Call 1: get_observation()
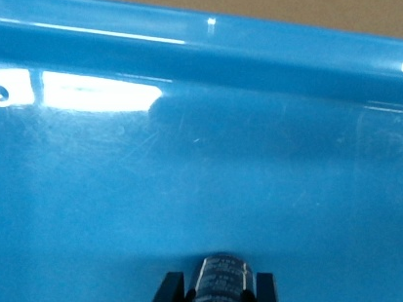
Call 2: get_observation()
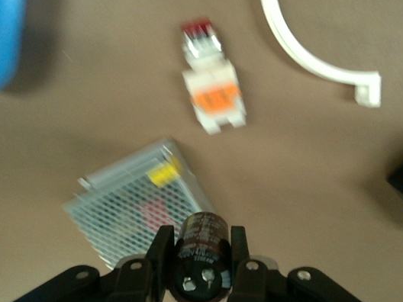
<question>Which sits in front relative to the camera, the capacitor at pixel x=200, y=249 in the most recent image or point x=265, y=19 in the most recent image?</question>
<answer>The capacitor at pixel x=200, y=249 in the most recent image</answer>
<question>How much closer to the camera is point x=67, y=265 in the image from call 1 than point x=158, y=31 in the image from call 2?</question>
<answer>51 millimeters</answer>
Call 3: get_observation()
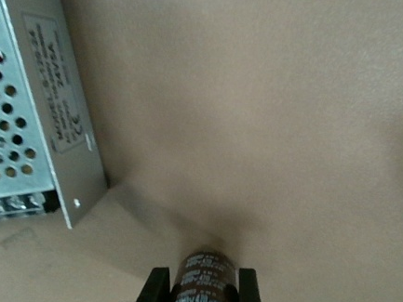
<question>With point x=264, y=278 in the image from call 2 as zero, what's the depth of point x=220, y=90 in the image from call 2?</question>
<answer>105 millimeters</answer>
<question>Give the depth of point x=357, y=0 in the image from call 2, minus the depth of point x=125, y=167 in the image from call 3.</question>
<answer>58 millimeters</answer>
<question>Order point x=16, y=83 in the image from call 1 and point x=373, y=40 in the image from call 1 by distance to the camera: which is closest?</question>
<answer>Point x=373, y=40 in the image from call 1</answer>
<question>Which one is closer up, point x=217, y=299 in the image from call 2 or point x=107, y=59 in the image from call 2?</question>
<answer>Point x=217, y=299 in the image from call 2</answer>
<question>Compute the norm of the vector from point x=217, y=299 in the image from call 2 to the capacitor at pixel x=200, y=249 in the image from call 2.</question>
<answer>23 millimeters</answer>
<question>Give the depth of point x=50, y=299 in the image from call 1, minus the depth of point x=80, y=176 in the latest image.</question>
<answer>45 millimeters</answer>
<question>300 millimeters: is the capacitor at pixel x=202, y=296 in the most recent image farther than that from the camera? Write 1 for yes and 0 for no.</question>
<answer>0</answer>
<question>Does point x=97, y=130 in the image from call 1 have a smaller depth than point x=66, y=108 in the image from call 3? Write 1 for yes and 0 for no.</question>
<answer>0</answer>
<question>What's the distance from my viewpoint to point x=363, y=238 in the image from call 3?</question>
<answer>157 millimeters</answer>
